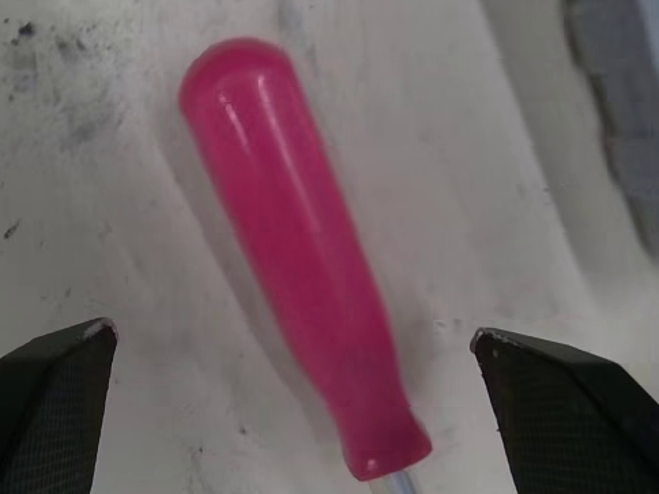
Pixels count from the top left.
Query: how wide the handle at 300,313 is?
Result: 1.8 centimetres
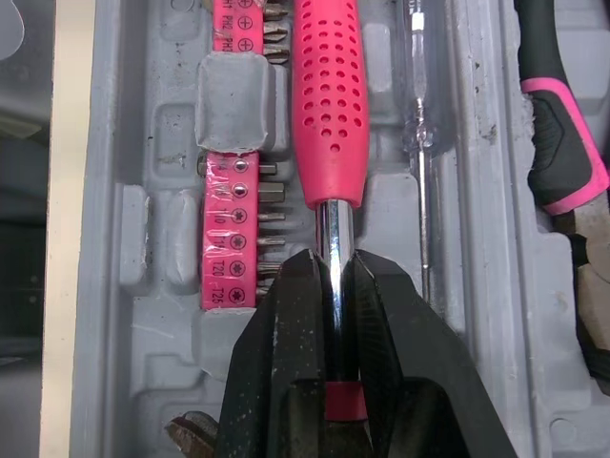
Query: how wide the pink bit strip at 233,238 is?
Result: 1.6 centimetres
